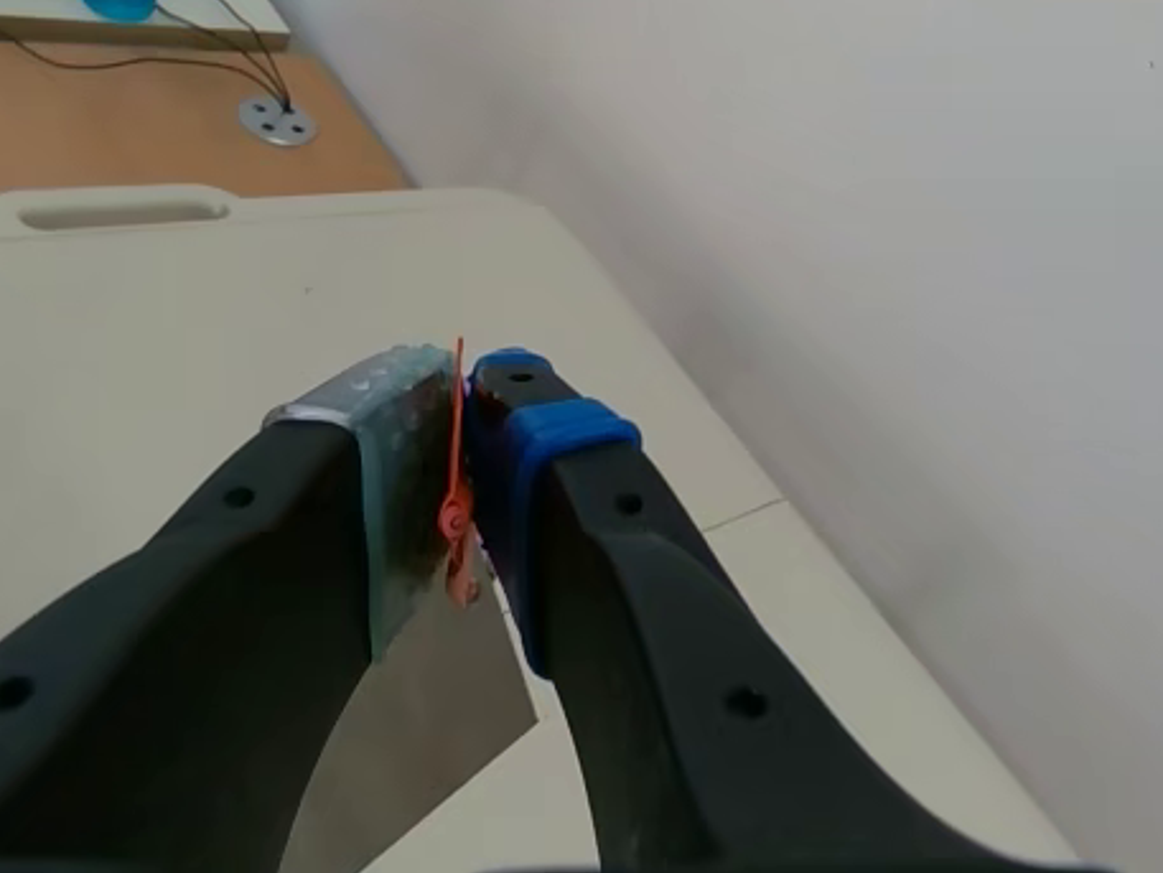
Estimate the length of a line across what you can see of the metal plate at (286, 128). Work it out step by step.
True span ≈ 7.0 cm
Edge pixels: (241, 112), (314, 134)
Span in the image = √((314 − 241)² + (134 − 112)²) = 76 px
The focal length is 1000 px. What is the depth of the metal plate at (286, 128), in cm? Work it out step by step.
Depth = focal length × true span ÷ span in the image = 1000 × 7.0 ÷ 76 = 92.1 cm
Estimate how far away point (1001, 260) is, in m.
0.582
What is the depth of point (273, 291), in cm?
49.7
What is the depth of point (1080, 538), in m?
0.576
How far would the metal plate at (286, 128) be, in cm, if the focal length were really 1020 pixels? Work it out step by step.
Depth = focal length × true span ÷ span in the image = 1020 × 7.0 ÷ 76 = 93.9 cm
